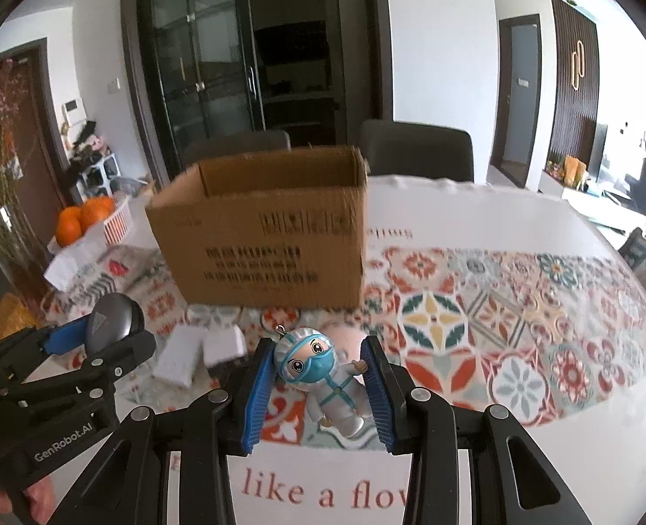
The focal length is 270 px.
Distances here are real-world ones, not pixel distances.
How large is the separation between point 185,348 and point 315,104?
3.219m

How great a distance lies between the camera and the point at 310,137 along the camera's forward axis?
306.2 cm

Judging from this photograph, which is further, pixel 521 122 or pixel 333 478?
pixel 521 122

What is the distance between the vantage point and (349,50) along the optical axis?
117.3 cm

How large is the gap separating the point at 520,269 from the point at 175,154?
1.906 metres

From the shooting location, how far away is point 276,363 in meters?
0.104

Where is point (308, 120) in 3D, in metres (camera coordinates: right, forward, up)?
(-0.163, 2.931, 1.716)

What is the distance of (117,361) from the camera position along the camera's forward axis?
105 millimetres

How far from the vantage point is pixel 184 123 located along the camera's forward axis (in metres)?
1.396

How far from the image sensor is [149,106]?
1266 mm

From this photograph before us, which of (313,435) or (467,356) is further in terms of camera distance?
(467,356)

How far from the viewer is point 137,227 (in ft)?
1.770

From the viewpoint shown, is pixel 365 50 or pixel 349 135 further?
pixel 349 135

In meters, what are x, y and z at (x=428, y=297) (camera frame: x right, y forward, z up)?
(0.133, 0.317, -0.042)

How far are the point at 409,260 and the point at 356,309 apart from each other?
121mm

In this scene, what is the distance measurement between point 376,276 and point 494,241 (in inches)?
9.54

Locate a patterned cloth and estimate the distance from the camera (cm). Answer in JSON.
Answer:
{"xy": [510, 307], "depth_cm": 28.9}

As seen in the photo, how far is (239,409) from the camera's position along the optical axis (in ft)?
0.226
